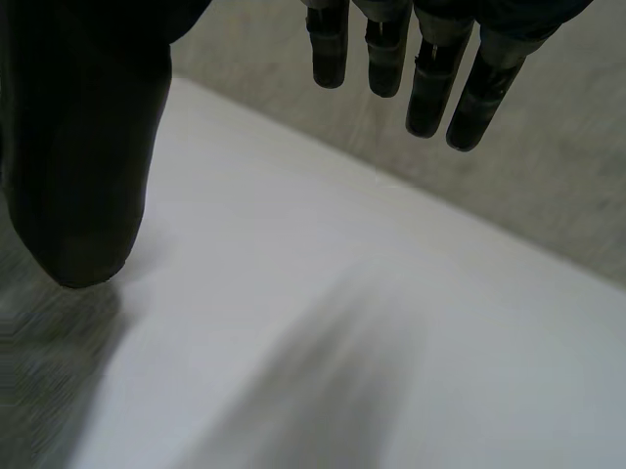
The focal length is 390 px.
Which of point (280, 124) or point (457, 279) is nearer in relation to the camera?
point (457, 279)

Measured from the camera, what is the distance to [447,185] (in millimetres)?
675

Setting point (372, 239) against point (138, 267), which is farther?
point (372, 239)

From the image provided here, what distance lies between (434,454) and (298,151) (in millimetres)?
521

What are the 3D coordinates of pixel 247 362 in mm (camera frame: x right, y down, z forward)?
(-60, 129, 377)

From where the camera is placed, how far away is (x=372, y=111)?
699 mm

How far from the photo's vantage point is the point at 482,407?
37.6 centimetres

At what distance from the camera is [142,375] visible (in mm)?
345

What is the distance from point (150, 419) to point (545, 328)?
0.448 m

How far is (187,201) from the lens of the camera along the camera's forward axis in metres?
0.527

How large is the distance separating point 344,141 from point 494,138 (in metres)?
0.264

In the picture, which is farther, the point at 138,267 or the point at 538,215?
the point at 538,215

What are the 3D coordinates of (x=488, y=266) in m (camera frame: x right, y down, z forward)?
(0.260, 0.051, 0.557)

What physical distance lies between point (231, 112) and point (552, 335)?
0.665 meters

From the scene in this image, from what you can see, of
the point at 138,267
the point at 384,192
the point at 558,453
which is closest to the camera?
the point at 558,453

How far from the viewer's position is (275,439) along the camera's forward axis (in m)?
0.330

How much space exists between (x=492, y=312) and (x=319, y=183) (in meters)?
0.322

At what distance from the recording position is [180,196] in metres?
0.532

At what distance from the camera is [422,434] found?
0.353 metres

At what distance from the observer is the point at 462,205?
67.3 centimetres

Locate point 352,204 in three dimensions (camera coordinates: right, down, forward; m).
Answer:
(0.068, -0.042, 0.612)

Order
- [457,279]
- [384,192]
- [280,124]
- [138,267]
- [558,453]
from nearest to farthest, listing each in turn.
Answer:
[558,453] → [138,267] → [457,279] → [384,192] → [280,124]

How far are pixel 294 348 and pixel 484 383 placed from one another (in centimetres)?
20.1
